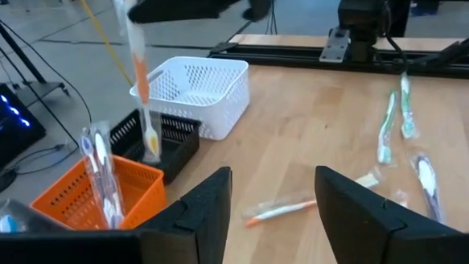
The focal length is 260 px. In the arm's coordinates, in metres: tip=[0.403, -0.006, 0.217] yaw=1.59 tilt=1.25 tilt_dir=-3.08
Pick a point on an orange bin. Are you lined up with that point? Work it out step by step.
Orange bin: pixel (65, 202)
Going straight down, the gripper lands: below the image
Error right in the image ≈ -0.302 m
Error up in the image ≈ 0.154 m
Image right, in the arm's axes = (cos(yaw), sin(yaw)) = (cos(1.59), sin(1.59)) = (-0.019, 1.000)
Image up, in the arm's axes = (-sin(yaw), cos(yaw)) = (-1.000, -0.019)
Move = error right × image right + error up × image up = -0.302 × (-0.019, 1.000) + 0.154 × (-1.000, -0.019) = (-0.148, -0.305) m
Target = tip + move = (0.403, -0.006) + (-0.148, -0.305) = (0.255, -0.311) m
Distance to move = √((-0.148)² + (-0.305)²) = 0.339 m
Lined up (within 0.02 m)? 0.339 ≥ 0.02, so no
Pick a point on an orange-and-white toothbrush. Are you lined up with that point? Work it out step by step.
Orange-and-white toothbrush: pixel (135, 31)
Going straight down, the gripper lands: below the image
Error right in the image ≈ -0.115 m
Error up in the image ≈ 0.173 m
Image right, in the arm's axes = (cos(yaw), sin(yaw)) = (cos(1.59), sin(1.59)) = (-0.019, 1.000)
Image up, in the arm's axes = (-sin(yaw), cos(yaw)) = (-1.000, -0.019)
Move = error right × image right + error up × image up = -0.115 × (-0.019, 1.000) + 0.173 × (-1.000, -0.019) = (-0.171, -0.118) m
Target = tip + move = (0.403, -0.006) + (-0.171, -0.118) = (0.232, -0.124) m
Distance to move = √((-0.171)² + (-0.118)²) = 0.208 m
Lined up (within 0.02 m)? 0.208 ≥ 0.02, so no
